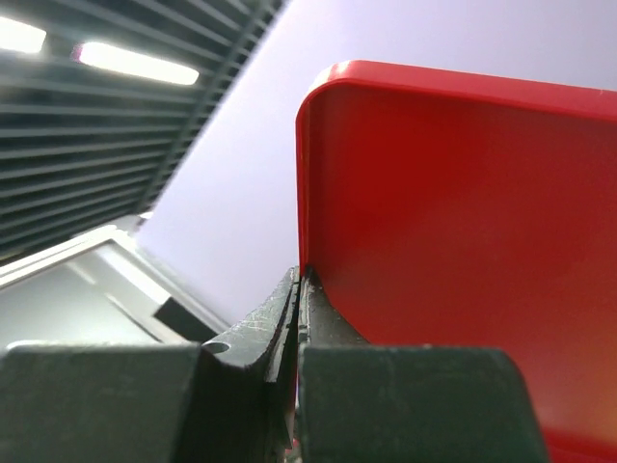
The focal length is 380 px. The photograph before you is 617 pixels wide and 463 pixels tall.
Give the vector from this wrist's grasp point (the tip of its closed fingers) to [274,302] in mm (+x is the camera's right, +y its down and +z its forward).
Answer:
(-6, 2, -45)

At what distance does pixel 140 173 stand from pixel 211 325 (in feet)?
9.798

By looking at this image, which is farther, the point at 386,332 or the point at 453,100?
the point at 386,332

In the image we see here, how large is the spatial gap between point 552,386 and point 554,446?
1.76 inches

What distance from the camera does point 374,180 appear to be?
0.118 meters

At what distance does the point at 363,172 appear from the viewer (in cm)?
11.7

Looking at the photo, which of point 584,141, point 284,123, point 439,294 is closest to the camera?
point 584,141

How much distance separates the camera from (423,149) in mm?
109

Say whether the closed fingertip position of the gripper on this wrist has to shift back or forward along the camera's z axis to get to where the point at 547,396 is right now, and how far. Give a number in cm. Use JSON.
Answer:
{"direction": "forward", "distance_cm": 2.3}

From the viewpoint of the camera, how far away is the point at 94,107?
243.1cm

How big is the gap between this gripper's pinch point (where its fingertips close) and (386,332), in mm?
48

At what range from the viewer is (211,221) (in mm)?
882

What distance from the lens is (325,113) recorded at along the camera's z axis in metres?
0.105

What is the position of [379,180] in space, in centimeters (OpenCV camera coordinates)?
(2.0, -1.5, 11.8)

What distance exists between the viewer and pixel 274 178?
832mm

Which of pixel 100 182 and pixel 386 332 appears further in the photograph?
pixel 100 182

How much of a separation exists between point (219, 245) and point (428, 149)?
2.708 feet

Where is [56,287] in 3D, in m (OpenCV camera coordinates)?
(-2.100, 0.473, 3.034)

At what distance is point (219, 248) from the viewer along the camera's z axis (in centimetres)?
89.2

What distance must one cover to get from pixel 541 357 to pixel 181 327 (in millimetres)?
1022

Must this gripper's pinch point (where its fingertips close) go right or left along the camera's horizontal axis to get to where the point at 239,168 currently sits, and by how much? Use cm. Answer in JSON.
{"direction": "left", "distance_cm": 16.4}

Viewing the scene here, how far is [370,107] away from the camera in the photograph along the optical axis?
0.103 metres

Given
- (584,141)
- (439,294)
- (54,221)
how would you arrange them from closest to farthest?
(584,141) → (439,294) → (54,221)

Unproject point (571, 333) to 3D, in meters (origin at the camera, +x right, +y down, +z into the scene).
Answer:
(0.101, 0.041, 0.148)

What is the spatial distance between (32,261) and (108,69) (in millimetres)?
2008

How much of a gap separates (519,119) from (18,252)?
3.535 m

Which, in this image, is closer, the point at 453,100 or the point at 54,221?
the point at 453,100
